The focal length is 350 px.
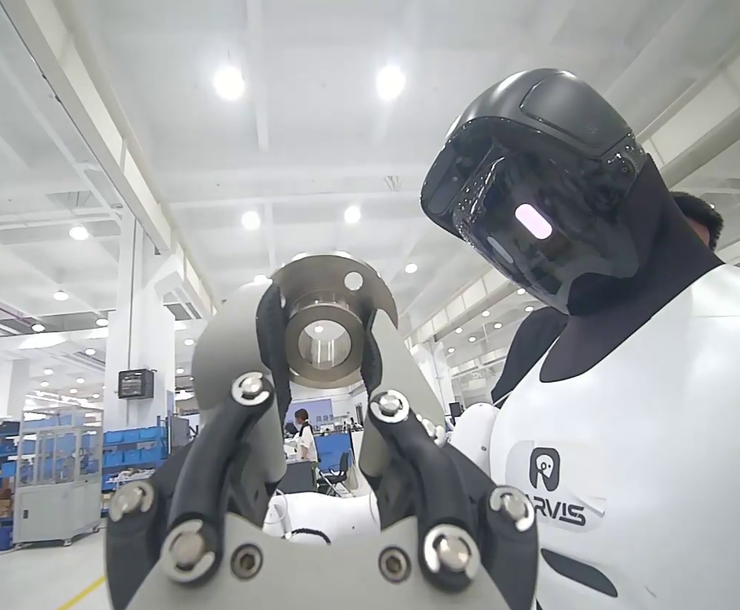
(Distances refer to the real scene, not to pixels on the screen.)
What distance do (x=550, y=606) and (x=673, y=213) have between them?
1.192 ft

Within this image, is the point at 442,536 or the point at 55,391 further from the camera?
the point at 55,391

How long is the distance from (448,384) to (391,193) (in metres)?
5.036

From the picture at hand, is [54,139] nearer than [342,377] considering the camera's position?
No

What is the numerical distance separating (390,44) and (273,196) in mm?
2652

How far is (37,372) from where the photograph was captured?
6154 millimetres

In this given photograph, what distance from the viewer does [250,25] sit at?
11.659 ft

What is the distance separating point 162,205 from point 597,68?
6.620m

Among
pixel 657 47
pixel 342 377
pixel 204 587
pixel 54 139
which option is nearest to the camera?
pixel 204 587

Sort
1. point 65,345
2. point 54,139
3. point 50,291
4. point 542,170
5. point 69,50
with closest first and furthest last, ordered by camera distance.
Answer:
point 542,170
point 69,50
point 54,139
point 50,291
point 65,345

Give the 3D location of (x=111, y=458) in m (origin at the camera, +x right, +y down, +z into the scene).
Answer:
(-3.918, 2.335, 4.632)

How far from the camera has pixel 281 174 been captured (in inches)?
207.25

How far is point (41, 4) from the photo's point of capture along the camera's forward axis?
258.2 cm

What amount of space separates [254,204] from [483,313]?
19.198ft

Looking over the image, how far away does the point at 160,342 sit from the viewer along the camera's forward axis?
5715 mm

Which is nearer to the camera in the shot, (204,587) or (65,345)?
(204,587)

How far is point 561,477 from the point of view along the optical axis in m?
0.261

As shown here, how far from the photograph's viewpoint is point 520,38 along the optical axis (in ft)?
14.222

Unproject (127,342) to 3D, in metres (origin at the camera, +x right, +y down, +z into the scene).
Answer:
(-4.013, 0.608, 5.226)

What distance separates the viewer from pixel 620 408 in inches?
10.06

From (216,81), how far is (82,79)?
56.58 inches

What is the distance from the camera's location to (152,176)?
477.3 cm

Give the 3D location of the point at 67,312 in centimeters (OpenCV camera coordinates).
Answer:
(-608.3, 12.4, 613.2)
